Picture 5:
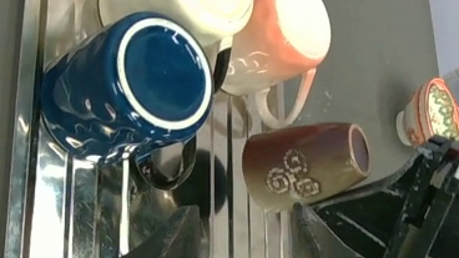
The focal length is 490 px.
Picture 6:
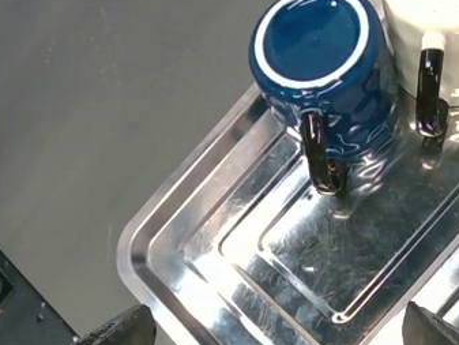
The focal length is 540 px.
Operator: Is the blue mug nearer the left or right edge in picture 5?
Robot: left
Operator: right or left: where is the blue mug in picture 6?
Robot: right
